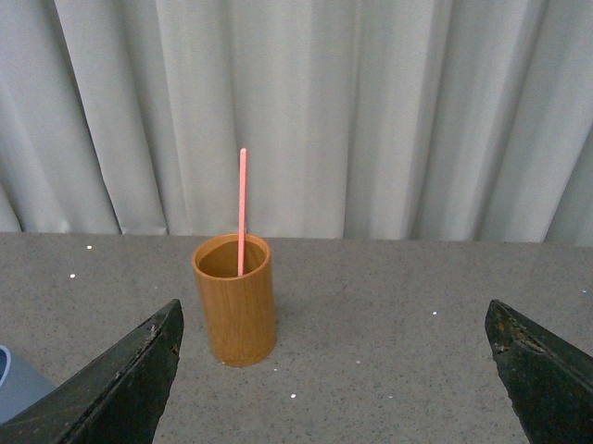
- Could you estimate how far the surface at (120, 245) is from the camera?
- It's about 0.631 m away.
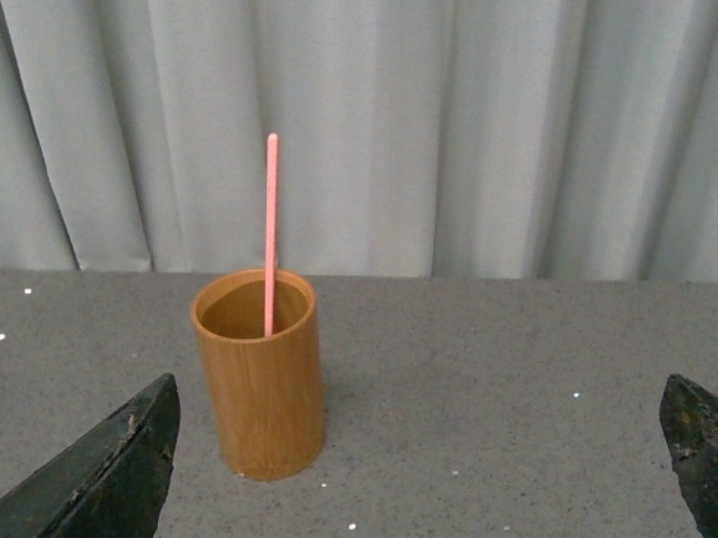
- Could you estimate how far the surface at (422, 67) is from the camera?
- It's about 0.540 m away.
